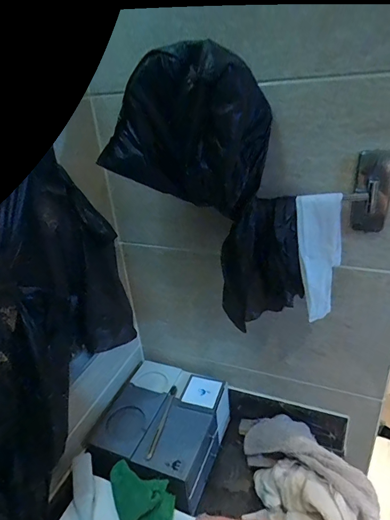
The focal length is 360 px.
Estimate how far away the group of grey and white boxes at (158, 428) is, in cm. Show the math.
Edges: (224, 381), (176, 508)
Real size ≈ 30.9 cm
Apparent size = √((224 - 176)² + (508 - 381)²) = 136 px
Depth = focal length · real size / apparent size = 360 · 30.9 / 136 = 81.8 cm
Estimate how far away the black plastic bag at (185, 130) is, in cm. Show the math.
Edges: (124, 92), (268, 148)
Real size ≈ 22.1 cm
Apparent size = √((268 - 124)² + (148 - 92)²) = 155 px
Depth = focal length · real size / apparent size = 360 · 22.1 / 155 = 51.3 cm
